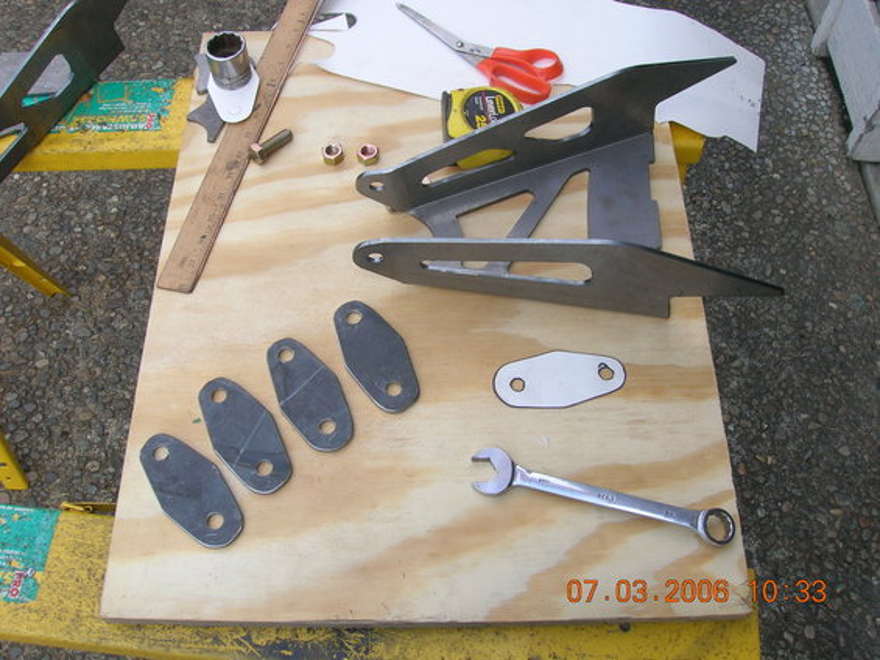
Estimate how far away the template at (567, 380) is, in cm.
71.7
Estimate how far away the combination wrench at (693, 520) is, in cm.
66.3
